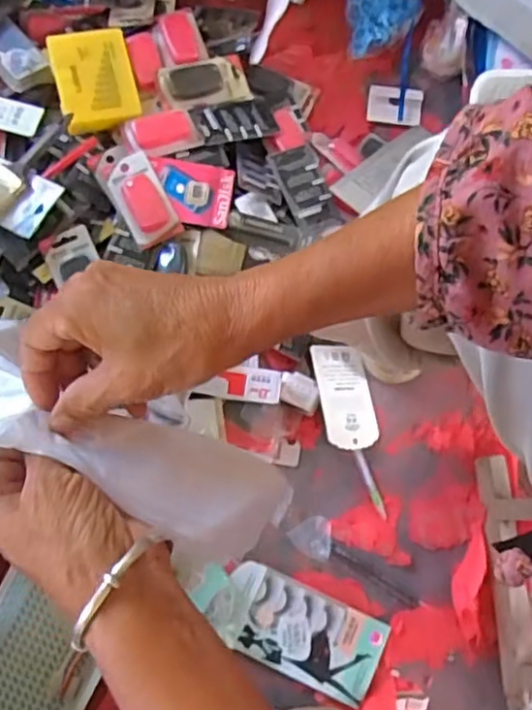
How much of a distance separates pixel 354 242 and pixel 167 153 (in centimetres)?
53.3

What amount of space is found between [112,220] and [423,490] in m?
0.483

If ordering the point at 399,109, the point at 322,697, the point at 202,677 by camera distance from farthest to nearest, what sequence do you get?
the point at 399,109, the point at 322,697, the point at 202,677

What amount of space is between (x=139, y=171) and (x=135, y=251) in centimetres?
9.5

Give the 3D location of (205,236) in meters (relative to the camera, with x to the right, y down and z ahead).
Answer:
(-0.070, -0.139, 0.766)

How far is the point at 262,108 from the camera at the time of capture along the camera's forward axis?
0.826m

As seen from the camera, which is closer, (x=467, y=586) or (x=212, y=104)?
(x=467, y=586)

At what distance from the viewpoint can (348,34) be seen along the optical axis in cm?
90.7

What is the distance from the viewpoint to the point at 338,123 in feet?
2.846

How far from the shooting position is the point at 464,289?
30.1cm

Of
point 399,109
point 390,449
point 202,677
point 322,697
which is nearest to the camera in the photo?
point 202,677

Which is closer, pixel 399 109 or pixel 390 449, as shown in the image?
pixel 390 449

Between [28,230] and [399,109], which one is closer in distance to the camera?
[28,230]

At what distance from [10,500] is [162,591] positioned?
87 millimetres

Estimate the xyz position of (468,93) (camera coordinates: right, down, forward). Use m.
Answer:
(0.254, -0.328, 0.822)

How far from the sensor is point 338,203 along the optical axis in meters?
0.797

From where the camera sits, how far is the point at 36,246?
73.5 centimetres

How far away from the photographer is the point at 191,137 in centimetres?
78.6

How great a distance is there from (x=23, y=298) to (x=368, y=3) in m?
0.590

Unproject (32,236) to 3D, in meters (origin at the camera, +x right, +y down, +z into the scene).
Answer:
(-0.256, -0.130, 0.717)

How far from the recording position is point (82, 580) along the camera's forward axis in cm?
28.3

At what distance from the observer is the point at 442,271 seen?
30.0 cm

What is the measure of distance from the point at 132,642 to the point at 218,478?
96 mm
